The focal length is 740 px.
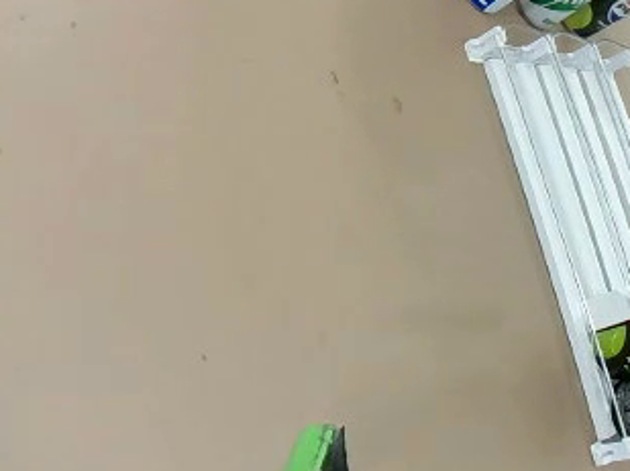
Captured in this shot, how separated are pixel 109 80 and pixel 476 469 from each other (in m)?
0.349

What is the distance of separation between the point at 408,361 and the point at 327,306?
7.1cm

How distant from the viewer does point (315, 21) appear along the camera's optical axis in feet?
1.720

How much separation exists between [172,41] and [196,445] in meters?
0.243

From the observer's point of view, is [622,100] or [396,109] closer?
[396,109]

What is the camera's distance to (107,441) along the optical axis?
361 millimetres

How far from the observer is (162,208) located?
1.370 ft

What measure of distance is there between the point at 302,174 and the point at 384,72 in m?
0.125

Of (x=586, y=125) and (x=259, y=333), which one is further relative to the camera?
(x=586, y=125)

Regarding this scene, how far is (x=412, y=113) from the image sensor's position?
557 mm

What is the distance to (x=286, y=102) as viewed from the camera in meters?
0.490

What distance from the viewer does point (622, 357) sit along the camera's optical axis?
1.802ft

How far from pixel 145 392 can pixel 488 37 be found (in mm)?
417

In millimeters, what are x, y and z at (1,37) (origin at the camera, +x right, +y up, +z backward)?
(-182, 109, -387)

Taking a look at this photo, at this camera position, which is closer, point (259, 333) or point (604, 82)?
point (259, 333)

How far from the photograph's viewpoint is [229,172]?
17.72 inches

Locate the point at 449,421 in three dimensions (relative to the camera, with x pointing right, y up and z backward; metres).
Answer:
(0.089, -0.128, -0.489)

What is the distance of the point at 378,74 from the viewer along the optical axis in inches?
21.56

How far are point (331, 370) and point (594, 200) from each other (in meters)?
0.340

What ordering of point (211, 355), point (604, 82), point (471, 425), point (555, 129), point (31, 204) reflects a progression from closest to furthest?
point (31, 204) < point (211, 355) < point (471, 425) < point (555, 129) < point (604, 82)

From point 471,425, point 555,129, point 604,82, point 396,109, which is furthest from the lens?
point 604,82

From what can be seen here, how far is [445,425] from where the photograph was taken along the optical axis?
484 mm

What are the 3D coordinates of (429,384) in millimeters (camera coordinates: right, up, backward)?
(75, -101, -488)
